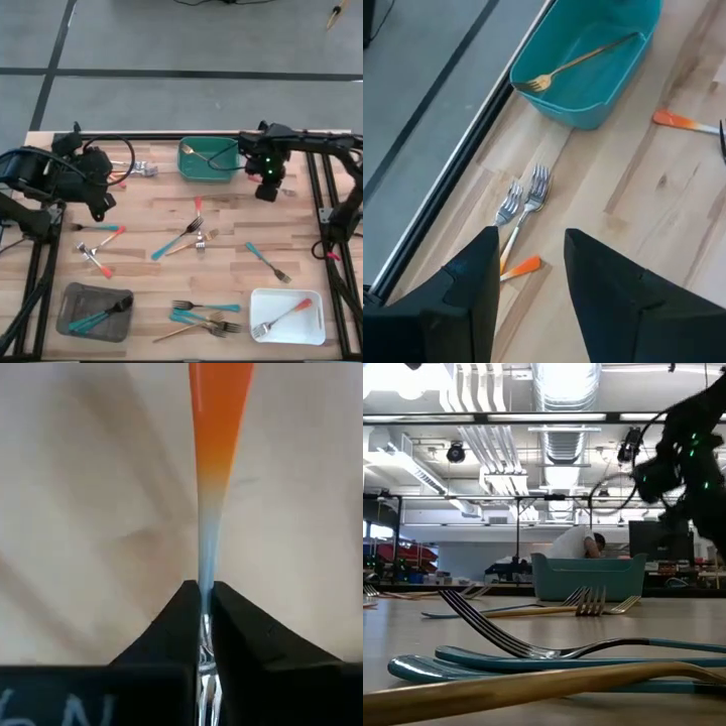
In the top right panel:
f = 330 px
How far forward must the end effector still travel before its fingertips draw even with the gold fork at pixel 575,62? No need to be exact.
About 410 millimeters
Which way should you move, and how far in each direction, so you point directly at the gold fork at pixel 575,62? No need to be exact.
94 millimeters to the right; 62 millimeters up
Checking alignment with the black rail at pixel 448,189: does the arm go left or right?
Left
